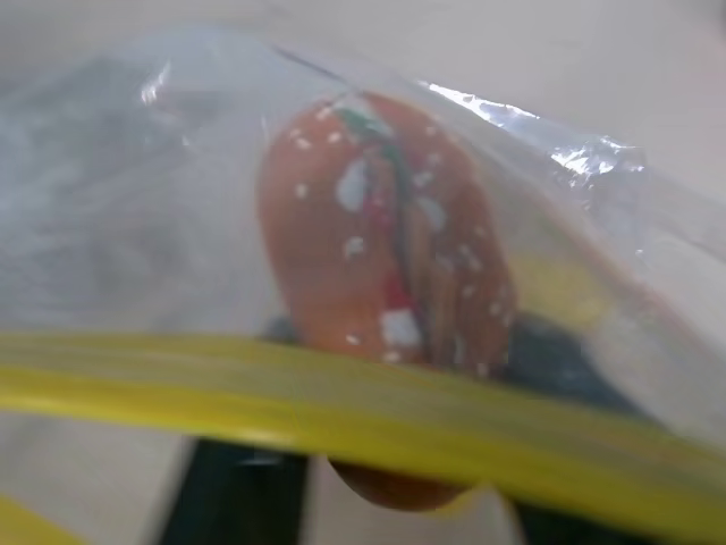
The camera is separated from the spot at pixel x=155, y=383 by 6.8 centimetres.
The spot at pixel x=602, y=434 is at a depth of 6.6 centimetres.
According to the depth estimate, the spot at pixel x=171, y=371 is 7.1 centimetres from the camera.
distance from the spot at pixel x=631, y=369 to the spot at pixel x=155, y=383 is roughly 13.8 centimetres
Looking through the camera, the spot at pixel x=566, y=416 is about 6.7 centimetres away.
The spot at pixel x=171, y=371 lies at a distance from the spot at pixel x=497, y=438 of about 5.1 centimetres.
